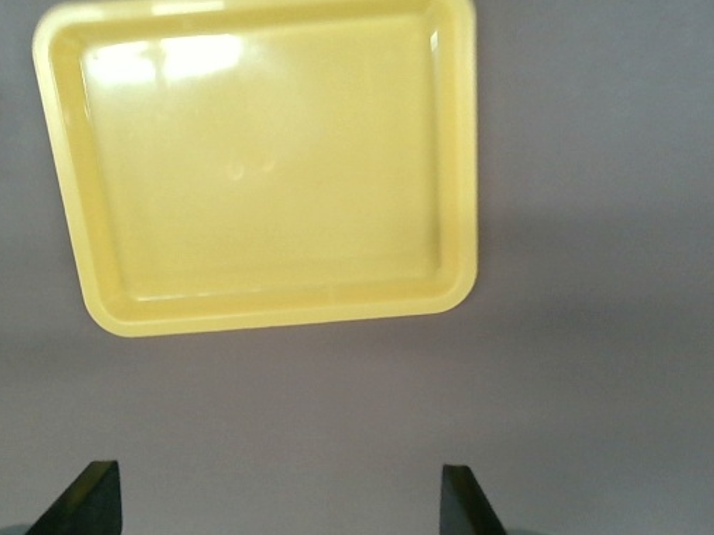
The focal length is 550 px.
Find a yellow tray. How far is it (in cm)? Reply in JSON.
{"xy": [264, 144], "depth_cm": 45.9}
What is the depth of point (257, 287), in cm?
49.3
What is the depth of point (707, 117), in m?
0.45
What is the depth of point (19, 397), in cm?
52.4
